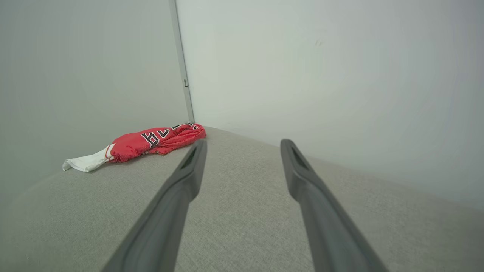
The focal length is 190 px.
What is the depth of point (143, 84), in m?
0.81
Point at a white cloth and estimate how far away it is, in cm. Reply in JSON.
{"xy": [84, 163], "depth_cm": 42.8}
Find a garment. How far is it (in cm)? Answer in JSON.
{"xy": [159, 140], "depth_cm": 45.2}
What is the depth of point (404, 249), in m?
0.21
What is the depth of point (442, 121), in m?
0.39
